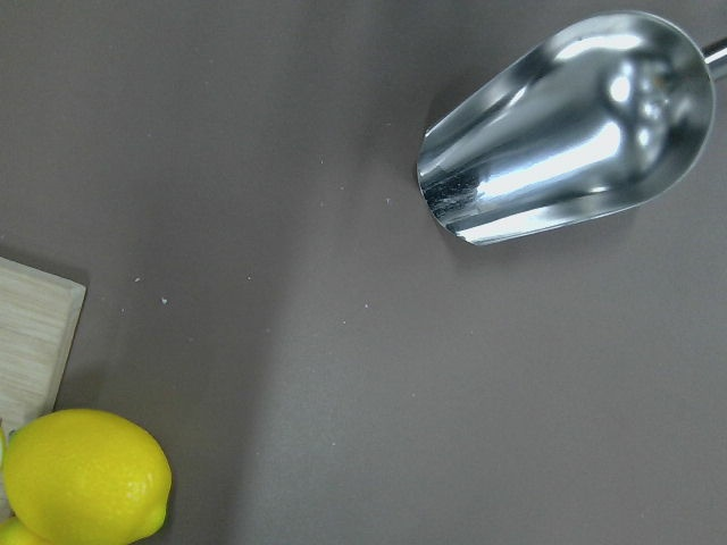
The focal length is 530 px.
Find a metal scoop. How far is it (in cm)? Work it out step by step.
Position in the image: (594, 124)
Opposite edges: (539, 46), (621, 210)
Apparent size = √((621 − 539)² + (210 − 46)²) = 183 px
Real size ≈ 9.6 cm
Depth = focal length × real size / apparent size = 530 × 9.6 / 183 = 27.8 cm
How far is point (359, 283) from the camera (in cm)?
30.9
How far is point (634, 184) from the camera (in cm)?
27.8
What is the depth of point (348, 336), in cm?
31.2
